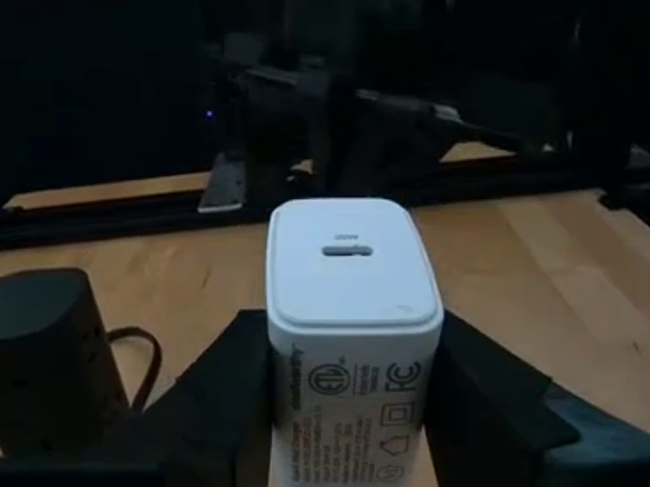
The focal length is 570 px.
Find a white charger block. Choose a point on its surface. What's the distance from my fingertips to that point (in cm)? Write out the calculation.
Where the fingertips would meet: at (338, 332), depth ≈ 11.0 cm
White charger block: at (354, 300), depth ≈ 8.9 cm
Ahead = object depth − fingertip depth = 8.9 − 11.0 = -2.1 cm
Right of the fingertips ≈ 0.1 cm
Down from the fingertips ≈ -0.8 cm
Straight-line distance = √(ahead² + right² + down²) = √((-2.1)² + 0.1² + (-0.8)²) = 2.2 cm
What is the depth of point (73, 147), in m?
1.22
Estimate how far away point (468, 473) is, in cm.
7.9
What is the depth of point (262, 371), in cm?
8.2
